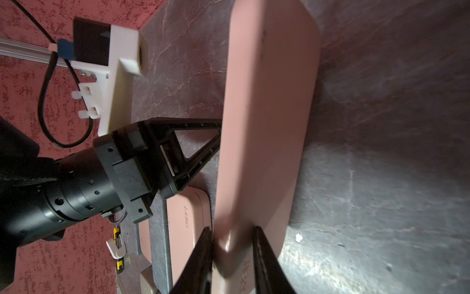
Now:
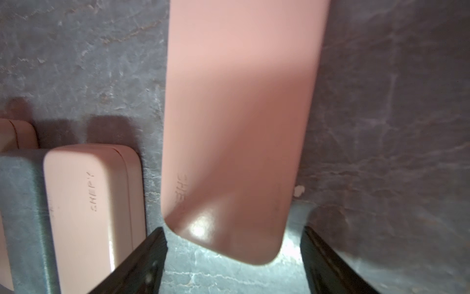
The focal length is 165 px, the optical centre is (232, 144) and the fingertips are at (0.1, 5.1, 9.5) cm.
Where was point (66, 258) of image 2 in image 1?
[174, 251]
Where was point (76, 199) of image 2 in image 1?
[179, 219]
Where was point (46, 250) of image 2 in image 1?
[166, 243]
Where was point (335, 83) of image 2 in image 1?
[314, 170]
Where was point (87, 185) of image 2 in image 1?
[184, 213]
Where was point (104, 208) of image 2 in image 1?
[191, 227]
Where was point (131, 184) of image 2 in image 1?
[204, 214]
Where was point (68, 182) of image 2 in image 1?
[176, 210]
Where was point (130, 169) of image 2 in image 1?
[204, 206]
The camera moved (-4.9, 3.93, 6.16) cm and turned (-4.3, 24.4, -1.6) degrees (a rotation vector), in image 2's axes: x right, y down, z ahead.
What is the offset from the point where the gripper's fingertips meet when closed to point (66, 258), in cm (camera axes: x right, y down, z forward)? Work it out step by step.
In image 1: (174, 251)
Lens distortion: small
Without the rotation = (174, 251) rotated by (4.3, -24.4, 1.6) degrees = (77, 259)
Parallax in x = 77 - 66 = 11 px
Pixels from centre = 77 - 232 = -155 px
Depth = (focal length * move right - pixels from centre * move ahead) / parallax = (165 * (-4.9) - (-155) * 6.16) / 11 = (-808.5 - (-954.8)) / 11 = 146.3 / 11 = 13.3 cm
Right of the camera: about -13.4 cm
Down from the camera: about 8.6 cm
From the fingertips = (right, down, depth) - fingertips = (-13.4, 8.6, 13.3) - (0.1, 5.1, 9.5) = (-13.5, 3.5, 3.8) cm
Between the fingers? no
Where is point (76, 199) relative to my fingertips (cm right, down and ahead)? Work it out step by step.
In image 1: (179, 219)
Lens distortion: small, but non-square pixels can throw off triangulation
Depth: about 11.8 cm
Right of the camera: about -11.2 cm
Down from the camera: about 3.7 cm
From the fingertips = (right, down, depth) - fingertips = (-11.2, 3.7, 11.8) - (0.1, 5.1, 9.5) = (-11.3, -1.4, 2.3) cm
Between the fingers? no
